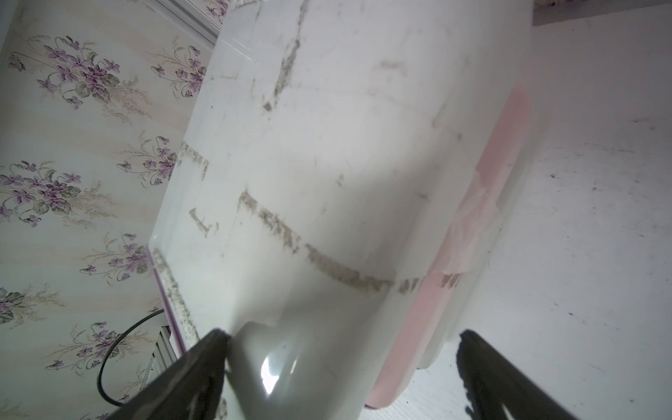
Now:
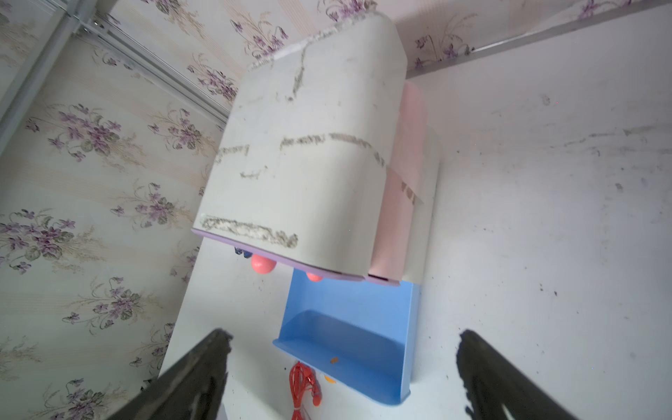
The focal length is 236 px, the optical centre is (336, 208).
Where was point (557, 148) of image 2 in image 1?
out of view
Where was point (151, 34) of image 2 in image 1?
out of view
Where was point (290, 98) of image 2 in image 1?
[268, 104]
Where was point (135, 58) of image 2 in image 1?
out of view
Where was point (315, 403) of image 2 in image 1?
out of view
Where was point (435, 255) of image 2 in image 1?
[480, 322]
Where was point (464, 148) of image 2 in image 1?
[565, 171]
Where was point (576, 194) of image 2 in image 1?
out of view
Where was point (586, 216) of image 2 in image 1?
out of view
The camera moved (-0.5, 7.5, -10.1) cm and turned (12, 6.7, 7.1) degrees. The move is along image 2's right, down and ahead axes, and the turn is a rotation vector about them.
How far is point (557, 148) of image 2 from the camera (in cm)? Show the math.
Match in image 1: out of view, so can't triangulate
Depth by eye ≈ 28.4 cm
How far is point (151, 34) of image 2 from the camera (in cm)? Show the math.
Match in image 1: out of view, so can't triangulate
Depth by eye ≈ 53.1 cm
